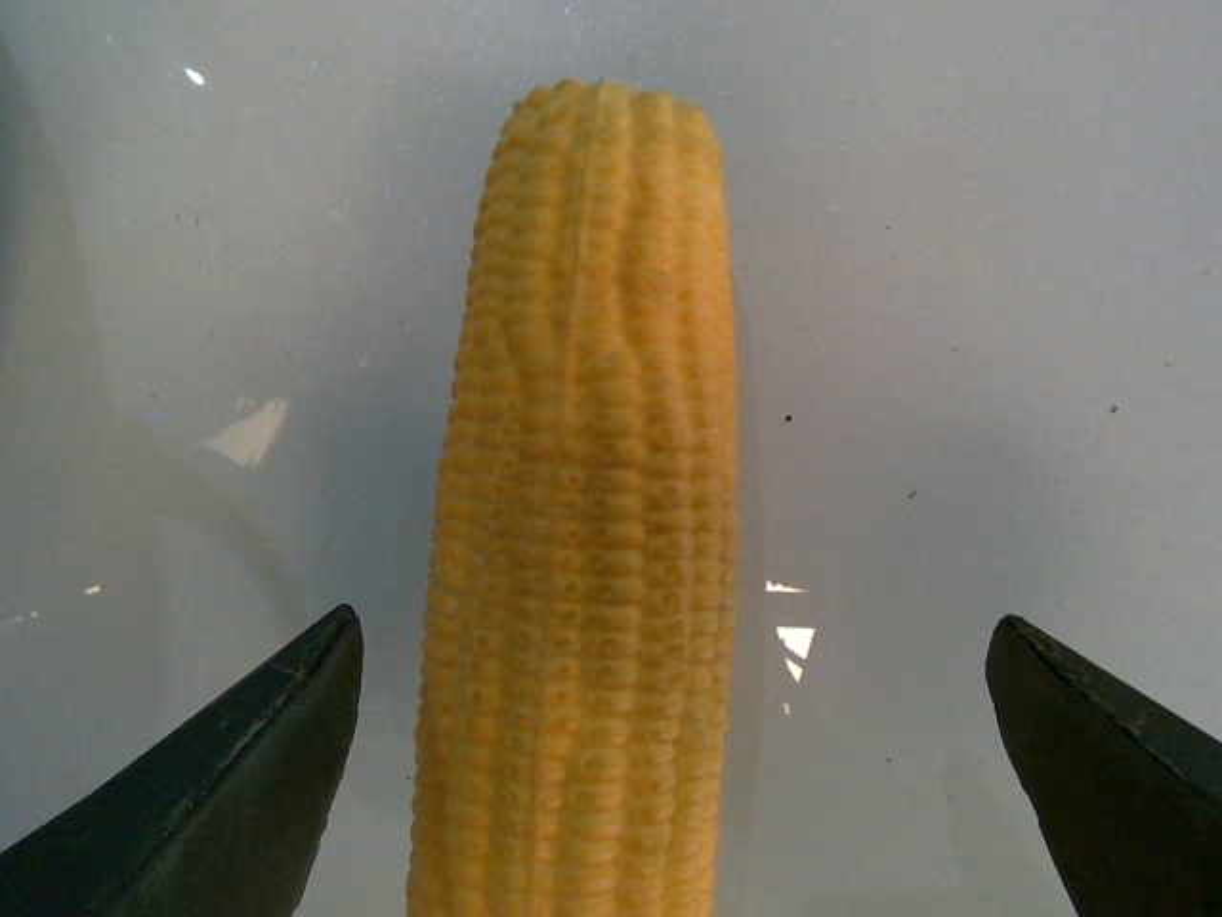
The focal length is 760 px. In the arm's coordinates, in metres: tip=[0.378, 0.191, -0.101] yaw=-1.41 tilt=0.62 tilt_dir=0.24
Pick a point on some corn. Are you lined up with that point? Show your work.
Corn: pixel (594, 480)
Where the gripper would land, going straight down: (670, 633)
Error right in the picture ≈ -0.011 m
Error up in the picture ≈ 0.021 m
Picture right, in the arm's axes = (cos(yaw), sin(yaw)) = (cos(-1.41), sin(-1.41)) = (0.160, -0.987)
Picture up, in the arm's axes = (-sin(yaw), cos(yaw)) = (0.987, 0.160)
Move = error right × picture right + error up × picture up = -0.011 × (0.160, -0.987) + 0.021 × (0.987, 0.160) = (0.019, 0.014) m
New position = tip + move = (0.378, 0.191) + (0.019, 0.014) = (0.397, 0.205) m
Distance to move = √(0.019² + 0.014²) = 0.024 m
Lined up (within 0.02 m)? 0.024 ≥ 0.02, so no
